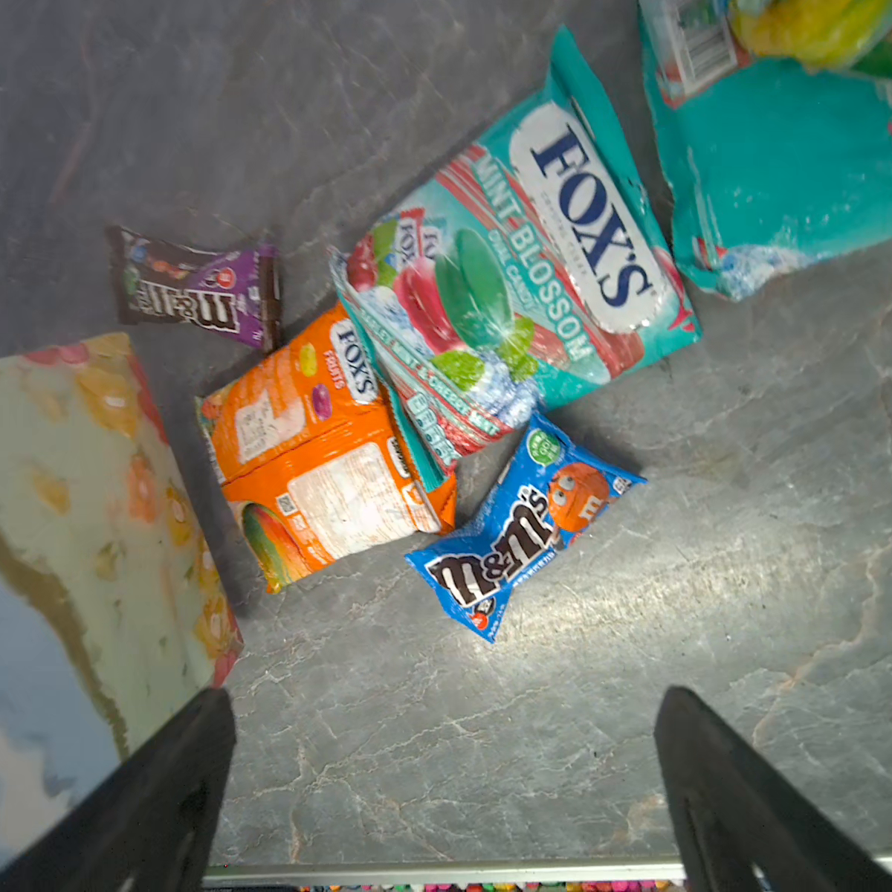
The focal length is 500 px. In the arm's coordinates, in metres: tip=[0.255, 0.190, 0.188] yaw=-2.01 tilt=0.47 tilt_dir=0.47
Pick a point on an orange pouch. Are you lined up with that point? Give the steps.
Orange pouch: pixel (325, 493)
Where the gripper would land: (563, 492)
Error right in the picture ≈ -0.128 m
Error up in the picture ≈ -0.014 m
Picture right, in the arm's axes = (cos(yaw), sin(yaw)) = (cos(-2.01), sin(-2.01)) = (-0.425, -0.905)
Picture up, in the arm's axes = (-sin(yaw), cos(yaw)) = (0.905, -0.425)
Move = error right × picture right + error up × picture up = -0.128 × (-0.425, -0.905) + (-0.014) × (0.905, -0.425) = (0.042, 0.122) m
New position = tip + move = (0.255, 0.190) + (0.042, 0.122) = (0.297, 0.312) m
Distance to move = √(0.042² + 0.122²) = 0.129 m
Lined up (within 0.02 m)? 0.129 ≥ 0.02, so no
